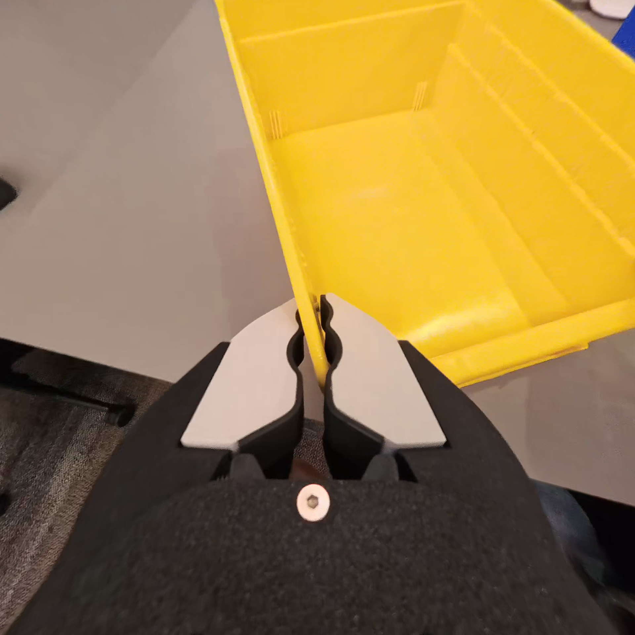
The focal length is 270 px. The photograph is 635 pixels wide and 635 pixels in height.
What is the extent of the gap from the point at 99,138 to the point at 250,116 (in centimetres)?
27.9

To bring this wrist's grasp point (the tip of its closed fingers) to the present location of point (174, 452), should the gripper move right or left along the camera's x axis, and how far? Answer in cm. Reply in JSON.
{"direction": "left", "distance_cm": 3.1}

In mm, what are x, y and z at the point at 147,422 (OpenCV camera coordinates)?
(-43, 27, 67)

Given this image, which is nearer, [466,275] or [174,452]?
[174,452]

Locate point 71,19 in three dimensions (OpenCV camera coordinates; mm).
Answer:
(-385, -467, 417)

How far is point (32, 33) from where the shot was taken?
16.14 inches

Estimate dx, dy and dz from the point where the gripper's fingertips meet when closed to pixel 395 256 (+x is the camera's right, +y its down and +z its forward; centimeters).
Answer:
(6.6, -4.1, 8.0)

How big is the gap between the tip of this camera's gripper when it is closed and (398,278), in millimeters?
101

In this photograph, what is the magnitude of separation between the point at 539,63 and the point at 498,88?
3.3 centimetres

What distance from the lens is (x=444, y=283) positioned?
0.212 m

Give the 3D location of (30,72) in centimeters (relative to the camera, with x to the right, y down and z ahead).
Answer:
(-39.9, -34.2, 37.1)

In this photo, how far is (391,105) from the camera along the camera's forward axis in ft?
0.912

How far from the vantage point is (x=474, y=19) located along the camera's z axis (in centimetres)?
22.0

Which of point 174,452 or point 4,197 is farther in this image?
point 4,197

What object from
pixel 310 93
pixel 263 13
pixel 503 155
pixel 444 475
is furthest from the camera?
pixel 310 93

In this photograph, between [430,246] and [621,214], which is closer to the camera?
[621,214]

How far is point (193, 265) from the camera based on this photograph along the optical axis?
23.2 cm

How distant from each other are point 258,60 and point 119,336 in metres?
0.250

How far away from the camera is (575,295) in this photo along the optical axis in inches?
7.58

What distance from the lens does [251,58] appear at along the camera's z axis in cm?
21.6

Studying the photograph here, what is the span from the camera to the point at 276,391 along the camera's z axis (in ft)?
0.249

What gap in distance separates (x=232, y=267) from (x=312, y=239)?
0.239ft

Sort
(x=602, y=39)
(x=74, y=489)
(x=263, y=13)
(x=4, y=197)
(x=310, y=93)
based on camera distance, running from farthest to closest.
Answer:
(x=74, y=489) → (x=4, y=197) → (x=310, y=93) → (x=263, y=13) → (x=602, y=39)

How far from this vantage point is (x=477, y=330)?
0.197 meters

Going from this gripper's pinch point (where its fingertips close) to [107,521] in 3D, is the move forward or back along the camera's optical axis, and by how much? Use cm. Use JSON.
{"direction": "back", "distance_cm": 9.3}

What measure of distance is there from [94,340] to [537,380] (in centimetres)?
33.1

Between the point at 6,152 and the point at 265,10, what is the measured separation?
0.351 meters
